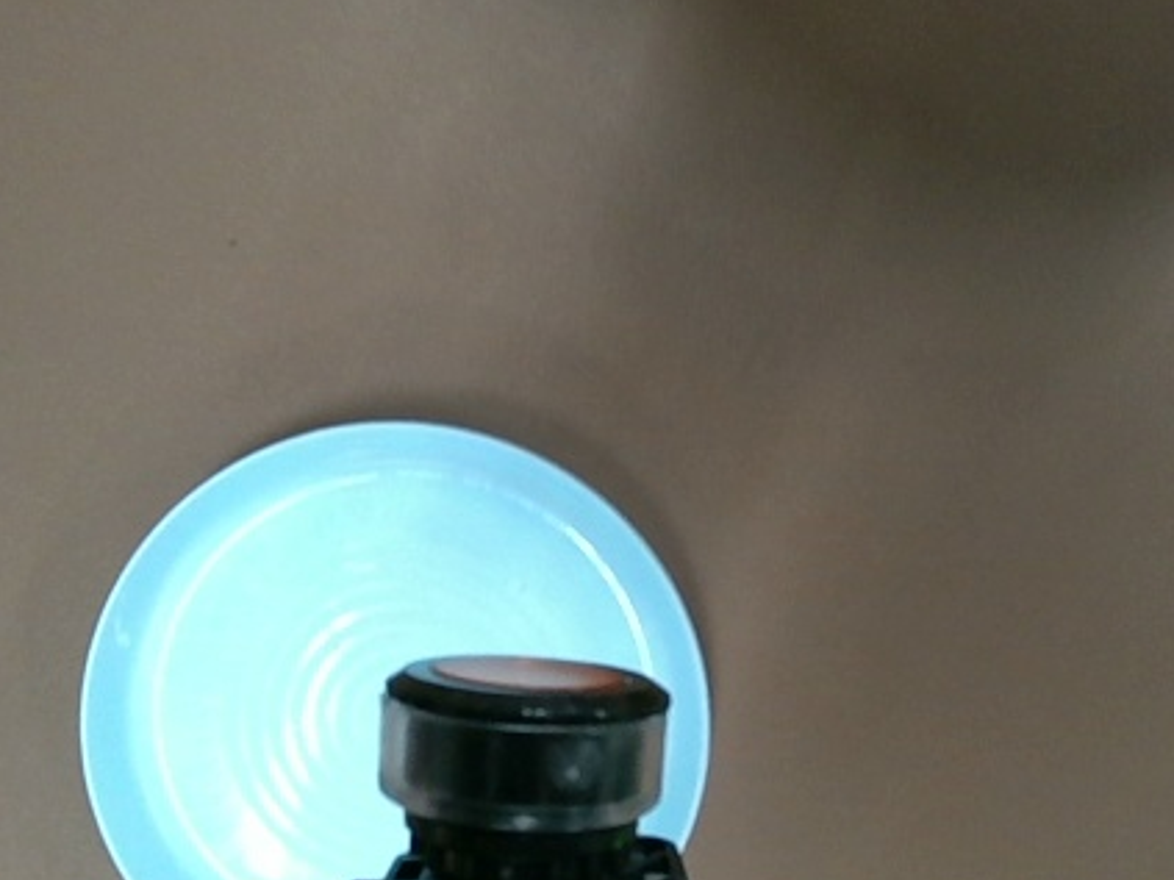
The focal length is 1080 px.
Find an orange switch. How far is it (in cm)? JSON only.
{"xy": [523, 728], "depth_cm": 12.7}
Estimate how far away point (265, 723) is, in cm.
32.7
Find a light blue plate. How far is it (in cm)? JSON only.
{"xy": [242, 698], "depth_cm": 32.5}
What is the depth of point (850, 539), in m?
0.34
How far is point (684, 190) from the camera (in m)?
0.33
